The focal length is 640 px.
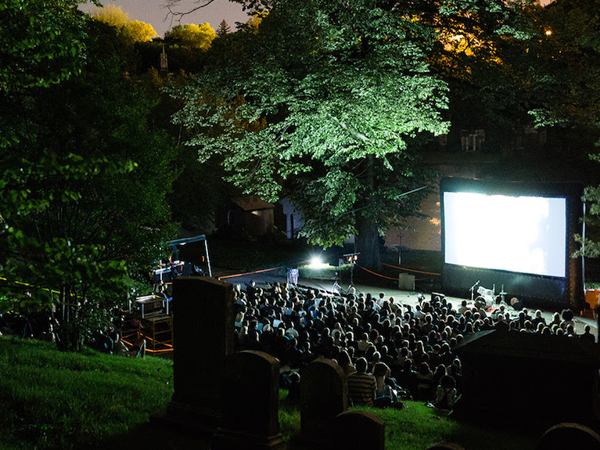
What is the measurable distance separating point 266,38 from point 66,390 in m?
15.8

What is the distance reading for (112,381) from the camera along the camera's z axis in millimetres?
9669

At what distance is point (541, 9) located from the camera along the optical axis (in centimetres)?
3473

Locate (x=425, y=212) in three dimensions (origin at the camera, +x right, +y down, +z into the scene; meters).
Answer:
(8.82, -0.91, 45.50)

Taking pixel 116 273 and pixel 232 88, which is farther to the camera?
pixel 232 88

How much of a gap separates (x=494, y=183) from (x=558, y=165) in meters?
14.1

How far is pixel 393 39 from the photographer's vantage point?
23008 millimetres

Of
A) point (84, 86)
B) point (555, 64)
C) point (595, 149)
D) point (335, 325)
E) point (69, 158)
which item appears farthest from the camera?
point (595, 149)

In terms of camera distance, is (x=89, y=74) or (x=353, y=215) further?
(x=353, y=215)

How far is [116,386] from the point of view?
940cm

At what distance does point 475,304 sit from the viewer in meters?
23.4

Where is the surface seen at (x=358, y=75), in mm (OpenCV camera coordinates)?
(1968, -5039, 21405)

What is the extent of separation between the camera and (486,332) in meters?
12.0

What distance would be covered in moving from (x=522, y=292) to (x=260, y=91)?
40.7 feet

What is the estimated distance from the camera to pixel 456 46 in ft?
85.1

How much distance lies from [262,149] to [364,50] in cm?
540

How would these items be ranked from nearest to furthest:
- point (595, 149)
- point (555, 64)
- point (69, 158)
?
point (69, 158) → point (555, 64) → point (595, 149)

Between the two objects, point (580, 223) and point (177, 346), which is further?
point (580, 223)

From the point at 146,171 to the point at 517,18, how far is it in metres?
15.6

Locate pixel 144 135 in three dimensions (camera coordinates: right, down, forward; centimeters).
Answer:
(-308, -176, 1238)

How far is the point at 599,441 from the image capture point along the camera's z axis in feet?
17.2

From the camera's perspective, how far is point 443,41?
25.9 m

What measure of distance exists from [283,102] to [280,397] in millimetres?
13842
